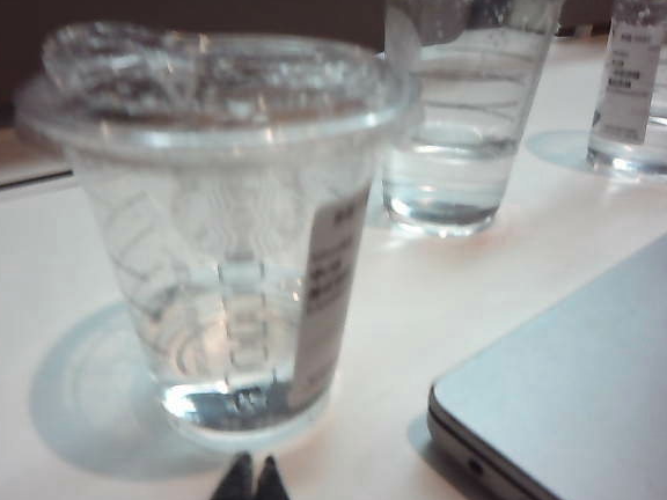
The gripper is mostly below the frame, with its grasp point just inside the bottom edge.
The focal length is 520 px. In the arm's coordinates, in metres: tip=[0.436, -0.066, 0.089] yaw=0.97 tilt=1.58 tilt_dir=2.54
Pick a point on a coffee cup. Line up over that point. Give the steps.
Coffee cup: pixel (215, 230)
Where the gripper would land: below the image
Offset right in the image ~ -0.011 m
Offset up in the image ~ 0.044 m
Image right, in the arm's axes = (cos(yaw), sin(yaw)) = (cos(0.97), sin(0.97)) = (0.565, 0.825)
Image up, in the arm's axes = (-sin(yaw), cos(yaw)) = (-0.825, 0.565)
Move = offset right * image right + offset up * image up = -0.011 * (0.565, 0.825) + 0.044 * (-0.825, 0.565) = (-0.043, 0.016) m
New position = tip + move = (0.436, -0.066) + (-0.043, 0.016) = (0.393, -0.050) m
Length of the move = sqrt((-0.043)**2 + 0.016**2) = 0.046 m
Lined up before the move (within 0.02 m)? 0.046 >= 0.02, so no
